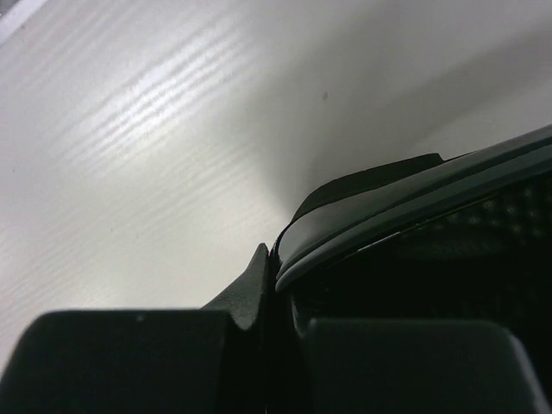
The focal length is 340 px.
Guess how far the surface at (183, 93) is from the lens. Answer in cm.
Depth: 16.9 cm.
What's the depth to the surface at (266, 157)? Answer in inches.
It's 7.3 in away.
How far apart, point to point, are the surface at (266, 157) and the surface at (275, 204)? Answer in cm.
Close to 3.0 cm.
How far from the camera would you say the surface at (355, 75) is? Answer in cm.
The depth is 17.0 cm.
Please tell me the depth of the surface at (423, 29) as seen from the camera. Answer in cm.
The surface at (423, 29) sits about 16.2 cm away.
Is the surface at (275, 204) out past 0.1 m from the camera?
Yes
